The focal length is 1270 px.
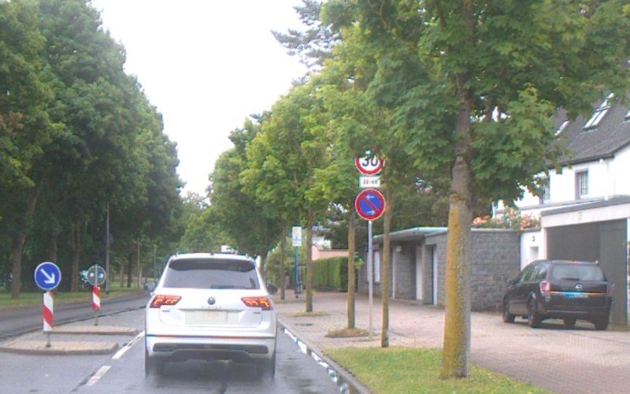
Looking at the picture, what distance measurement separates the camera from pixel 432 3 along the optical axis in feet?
51.2

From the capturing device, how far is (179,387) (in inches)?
619

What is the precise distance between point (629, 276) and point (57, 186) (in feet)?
108

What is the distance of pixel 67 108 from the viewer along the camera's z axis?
157 feet

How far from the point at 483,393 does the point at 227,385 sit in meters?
3.70

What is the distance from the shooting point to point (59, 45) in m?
49.9

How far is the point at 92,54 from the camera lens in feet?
166

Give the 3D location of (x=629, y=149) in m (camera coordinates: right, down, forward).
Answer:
(11.46, -1.62, 48.05)

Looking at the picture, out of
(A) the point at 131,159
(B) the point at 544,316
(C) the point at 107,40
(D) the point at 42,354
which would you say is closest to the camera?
(D) the point at 42,354

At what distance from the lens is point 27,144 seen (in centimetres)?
4280

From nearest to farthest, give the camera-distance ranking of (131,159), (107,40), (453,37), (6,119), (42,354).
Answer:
(453,37) < (42,354) < (6,119) < (107,40) < (131,159)

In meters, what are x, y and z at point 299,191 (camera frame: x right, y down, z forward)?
(-0.51, -0.16, 40.28)

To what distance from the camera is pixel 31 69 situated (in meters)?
39.7

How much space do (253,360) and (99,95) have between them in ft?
110

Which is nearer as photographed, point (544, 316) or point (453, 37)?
point (453, 37)

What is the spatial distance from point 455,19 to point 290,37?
1918 inches

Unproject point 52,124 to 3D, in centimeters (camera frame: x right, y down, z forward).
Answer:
(-880, -234, 4221)

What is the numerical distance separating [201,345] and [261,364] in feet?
3.58

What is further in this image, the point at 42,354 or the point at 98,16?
the point at 98,16

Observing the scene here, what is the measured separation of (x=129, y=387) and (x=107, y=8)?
124 ft

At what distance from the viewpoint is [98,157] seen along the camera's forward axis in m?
51.0

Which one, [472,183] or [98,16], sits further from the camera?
[98,16]

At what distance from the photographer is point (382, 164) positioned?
84.7ft
